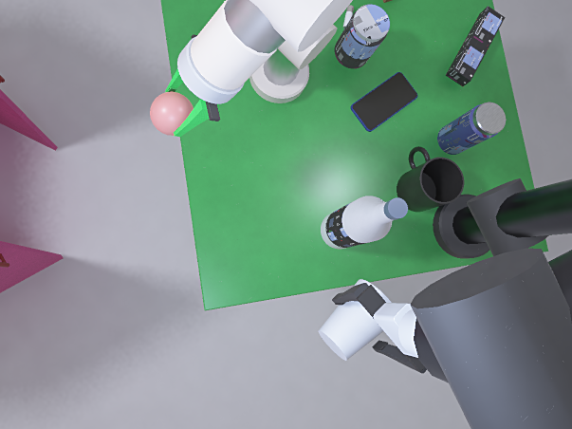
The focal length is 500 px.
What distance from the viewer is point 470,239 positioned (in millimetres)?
988

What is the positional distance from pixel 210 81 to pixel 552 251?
1.870 metres

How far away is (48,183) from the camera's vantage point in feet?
5.581

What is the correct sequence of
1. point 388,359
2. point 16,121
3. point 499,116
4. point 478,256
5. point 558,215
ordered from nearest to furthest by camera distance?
1. point 558,215
2. point 499,116
3. point 478,256
4. point 16,121
5. point 388,359

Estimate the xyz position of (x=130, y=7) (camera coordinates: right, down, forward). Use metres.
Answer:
(-0.570, -0.759, 1.835)

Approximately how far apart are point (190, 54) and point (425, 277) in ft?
5.044

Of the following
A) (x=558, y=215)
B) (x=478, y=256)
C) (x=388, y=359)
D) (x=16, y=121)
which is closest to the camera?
(x=558, y=215)

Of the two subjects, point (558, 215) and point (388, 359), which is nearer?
point (558, 215)

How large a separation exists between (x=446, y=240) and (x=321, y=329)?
1.551 ft

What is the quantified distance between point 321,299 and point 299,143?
0.913 m

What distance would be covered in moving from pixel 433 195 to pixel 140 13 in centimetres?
134.2

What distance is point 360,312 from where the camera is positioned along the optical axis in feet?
2.083

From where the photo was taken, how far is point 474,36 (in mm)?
1095

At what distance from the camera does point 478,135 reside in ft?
3.121

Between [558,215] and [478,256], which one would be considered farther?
[478,256]

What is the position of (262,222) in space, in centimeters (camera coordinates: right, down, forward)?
(-4.7, 1.6, 99.0)

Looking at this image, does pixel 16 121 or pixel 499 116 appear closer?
pixel 499 116

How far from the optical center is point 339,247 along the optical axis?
38.50 inches

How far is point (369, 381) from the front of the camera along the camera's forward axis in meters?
1.806

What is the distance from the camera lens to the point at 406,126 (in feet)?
3.524

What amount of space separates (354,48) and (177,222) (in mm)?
994

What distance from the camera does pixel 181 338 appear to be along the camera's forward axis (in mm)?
1711

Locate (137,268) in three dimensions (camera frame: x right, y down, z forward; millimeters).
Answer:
(-508, 183, 1715)
